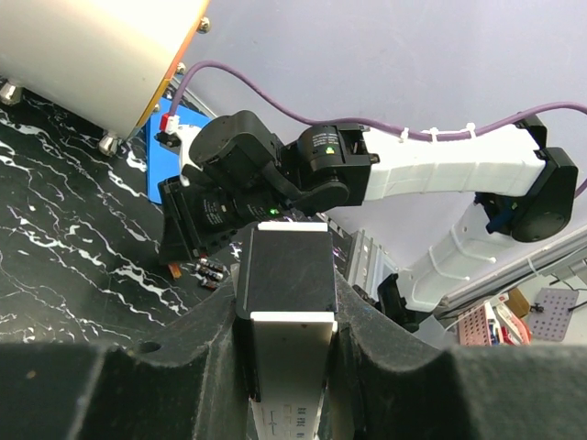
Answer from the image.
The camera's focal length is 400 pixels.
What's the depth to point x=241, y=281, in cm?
Roughly 9.4 centimetres.
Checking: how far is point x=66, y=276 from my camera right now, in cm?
Roughly 43.1 centimetres.
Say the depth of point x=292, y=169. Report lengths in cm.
Roughly 39.9 centimetres.
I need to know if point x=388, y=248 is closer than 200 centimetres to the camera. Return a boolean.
True
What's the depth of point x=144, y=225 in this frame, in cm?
Roughly 53.9 centimetres.
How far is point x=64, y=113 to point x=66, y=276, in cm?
Roughly 25.6 centimetres.
